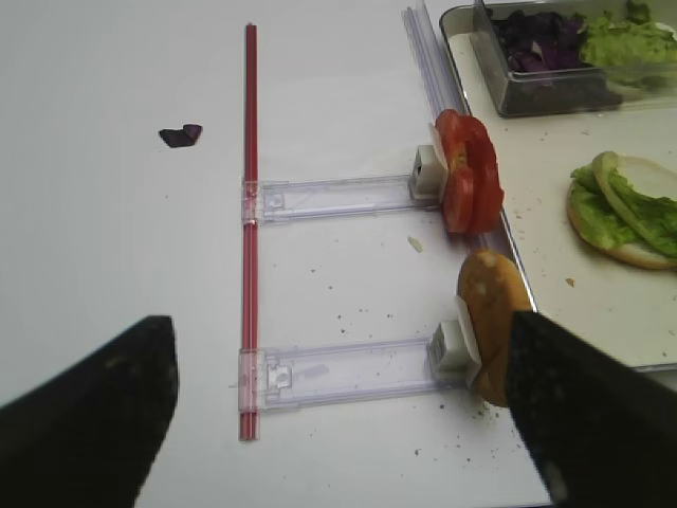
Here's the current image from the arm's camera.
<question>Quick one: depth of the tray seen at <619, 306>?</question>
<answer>35.0 centimeters</answer>
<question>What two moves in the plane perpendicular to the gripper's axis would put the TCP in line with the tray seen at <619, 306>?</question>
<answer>Right: 18.8 centimeters / down: 10.5 centimeters</answer>
